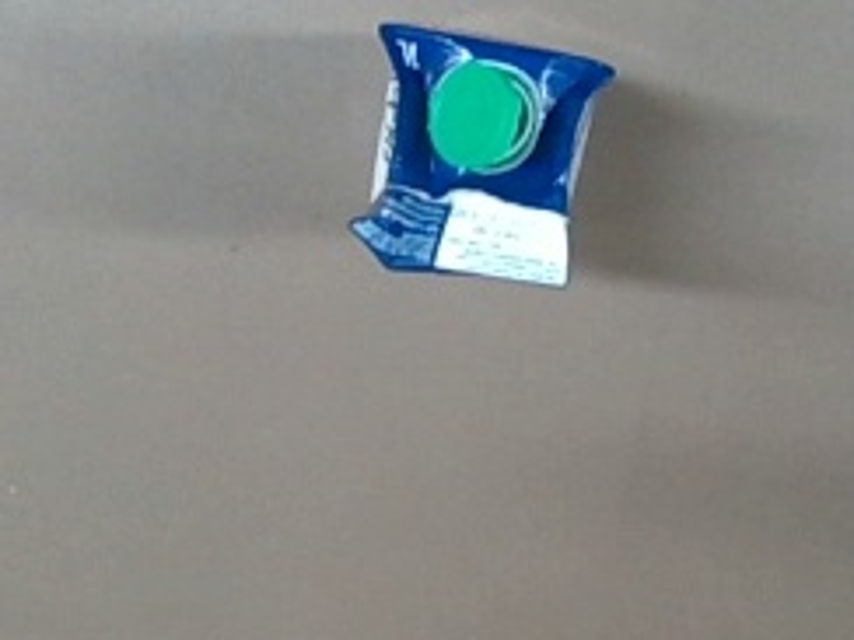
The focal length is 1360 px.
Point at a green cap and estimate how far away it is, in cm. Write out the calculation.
Pixel: (488, 110)
Endpoints: (428, 117), (540, 117)
Size in the image = 540 - 428 = 112 px
Real size ≈ 3.3 cm
Distance = focal length * real size / size in the image = 1360 * 3.3 / 112 = 40.1 cm
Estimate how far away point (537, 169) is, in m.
0.399
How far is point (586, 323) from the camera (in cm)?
60.9
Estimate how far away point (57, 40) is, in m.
0.588
